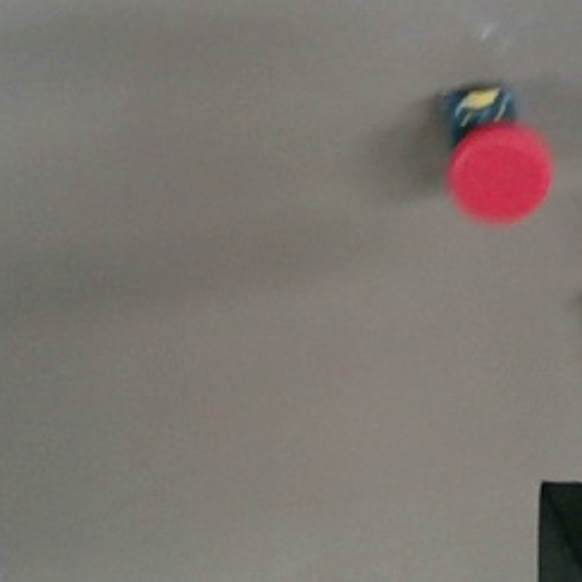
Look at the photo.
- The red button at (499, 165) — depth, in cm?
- It's about 34.2 centimetres away.
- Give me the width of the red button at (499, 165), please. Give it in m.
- 0.038 metres, roughly.
